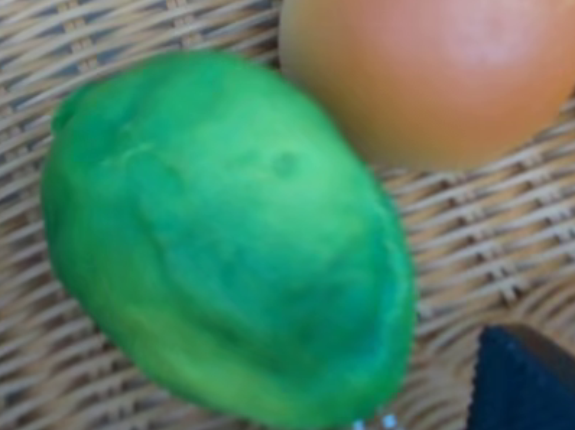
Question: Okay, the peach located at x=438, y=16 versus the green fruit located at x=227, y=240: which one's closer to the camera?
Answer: the green fruit

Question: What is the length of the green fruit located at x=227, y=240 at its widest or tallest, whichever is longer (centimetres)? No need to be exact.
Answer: 8 centimetres

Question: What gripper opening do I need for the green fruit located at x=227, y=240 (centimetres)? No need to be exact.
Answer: 5 centimetres

